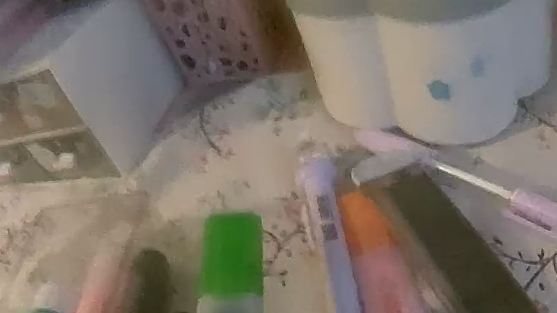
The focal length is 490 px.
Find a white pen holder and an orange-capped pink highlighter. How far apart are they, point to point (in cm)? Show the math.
White pen holder: pixel (443, 65), depth ≈ 19.2 cm
Orange-capped pink highlighter: pixel (392, 306), depth ≈ 17.6 cm
Gap across the image ≈ 10.6 cm
Depth gap = 19.2 - 17.6 = 1.6 cm
Straight-line distance = √(gap across the image² + depth gap²) = √(10.6² + 1.6²) = 10.7 cm
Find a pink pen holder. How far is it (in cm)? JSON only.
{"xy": [220, 15], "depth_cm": 30.7}
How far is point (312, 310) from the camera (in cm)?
20.3
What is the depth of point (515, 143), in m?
0.21
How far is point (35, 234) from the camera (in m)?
0.31
